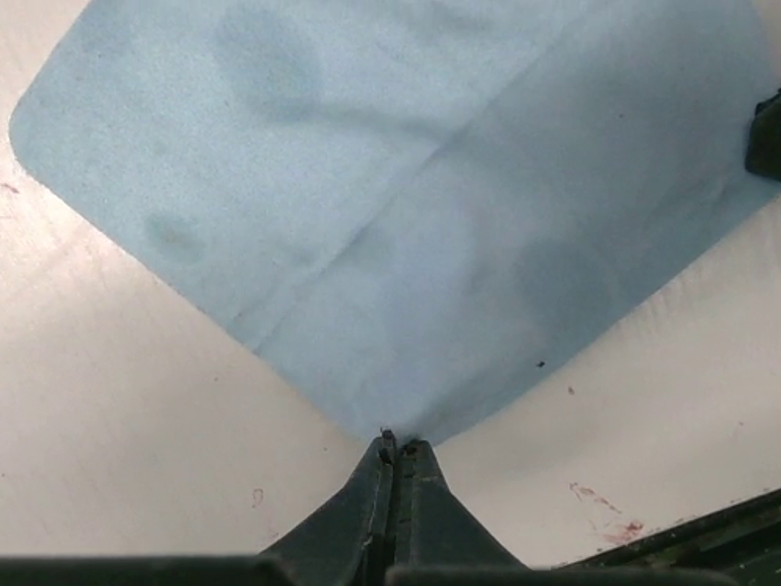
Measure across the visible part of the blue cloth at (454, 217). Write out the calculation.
Physical size: about 16.0 cm
Edges: (86, 217), (745, 217)
Apparent size = 745 - 86 = 659 px
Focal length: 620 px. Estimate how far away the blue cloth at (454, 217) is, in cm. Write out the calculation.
Distance from the camera = focal length * physical size / apparent size = 620 * 16.0 / 659 = 15.1 cm
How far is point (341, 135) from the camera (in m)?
0.140
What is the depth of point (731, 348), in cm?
16.6
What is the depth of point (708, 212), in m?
0.153
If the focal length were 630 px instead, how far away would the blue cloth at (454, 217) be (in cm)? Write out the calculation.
Distance from the camera = focal length * physical size / apparent size = 630 * 16.0 / 659 = 15.3 cm
